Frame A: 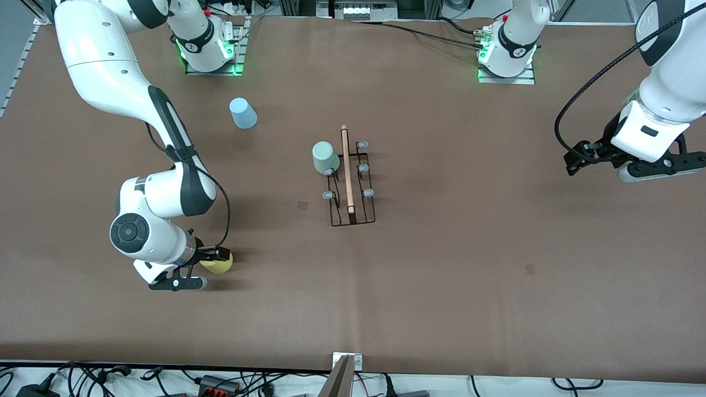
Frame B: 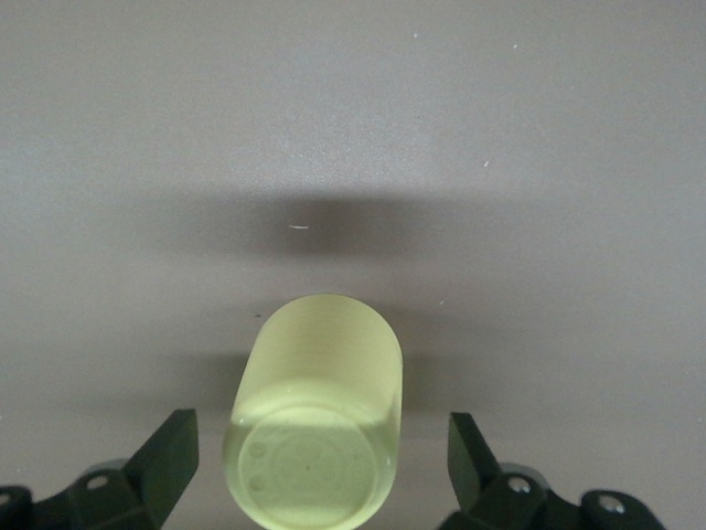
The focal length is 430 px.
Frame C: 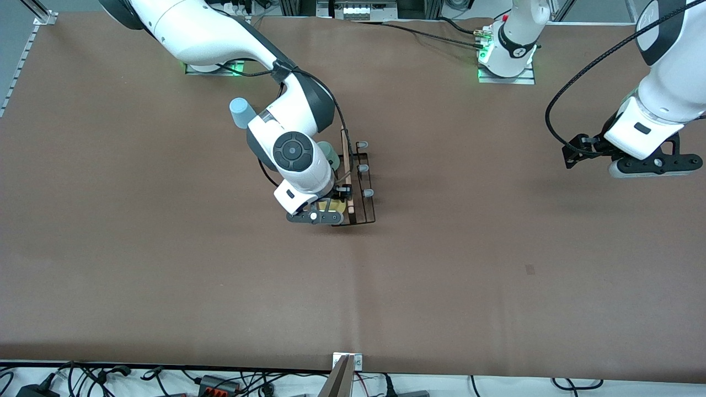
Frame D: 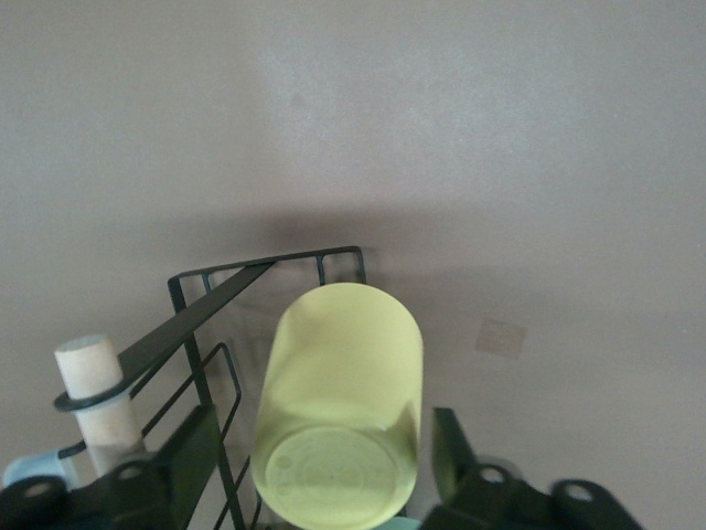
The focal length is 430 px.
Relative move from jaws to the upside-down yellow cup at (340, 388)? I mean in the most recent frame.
Right: 0.005 meters, up: 0.022 meters, back: 0.019 meters
